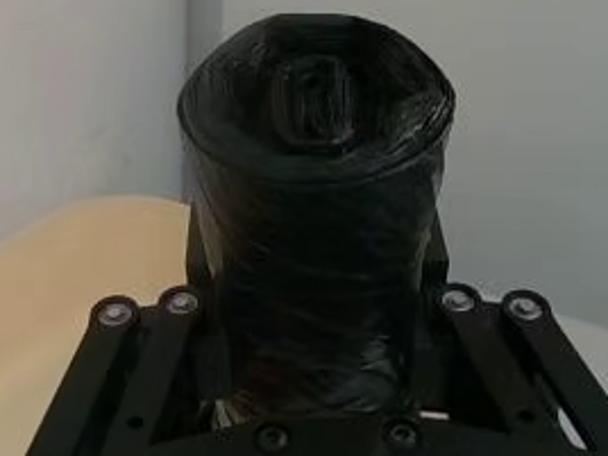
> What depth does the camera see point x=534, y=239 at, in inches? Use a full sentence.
In this image, the depth of point x=534, y=239 is roughly 30.4 inches.
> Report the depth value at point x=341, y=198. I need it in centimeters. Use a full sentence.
Seen from the camera, point x=341, y=198 lies at a depth of 14.5 centimeters.
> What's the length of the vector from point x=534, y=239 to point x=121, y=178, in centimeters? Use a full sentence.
The direct distance between point x=534, y=239 and point x=121, y=178 works out to 35.7 centimeters.
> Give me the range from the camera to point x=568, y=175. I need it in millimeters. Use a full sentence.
The distance between the lens and point x=568, y=175 is 739 millimeters.
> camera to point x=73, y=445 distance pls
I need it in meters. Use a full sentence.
Along the camera's viewing axis, point x=73, y=445 is 0.146 meters out.
